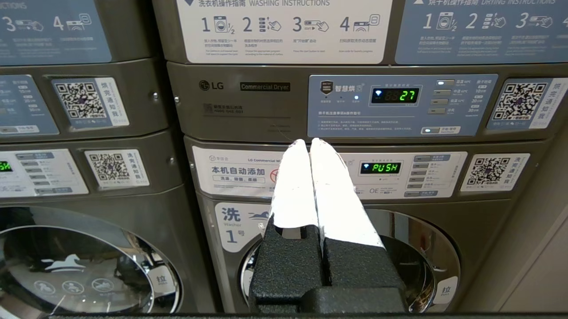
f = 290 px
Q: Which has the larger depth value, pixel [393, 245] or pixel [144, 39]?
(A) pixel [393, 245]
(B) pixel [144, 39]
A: A
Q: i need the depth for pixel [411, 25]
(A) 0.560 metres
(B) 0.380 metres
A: B
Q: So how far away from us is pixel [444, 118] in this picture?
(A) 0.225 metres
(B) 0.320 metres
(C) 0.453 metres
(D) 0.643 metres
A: C
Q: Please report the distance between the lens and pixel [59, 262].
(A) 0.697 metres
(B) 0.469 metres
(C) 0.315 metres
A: A
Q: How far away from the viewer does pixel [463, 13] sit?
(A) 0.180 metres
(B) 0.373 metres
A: B
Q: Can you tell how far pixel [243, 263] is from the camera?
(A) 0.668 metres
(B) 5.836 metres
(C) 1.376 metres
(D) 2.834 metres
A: A
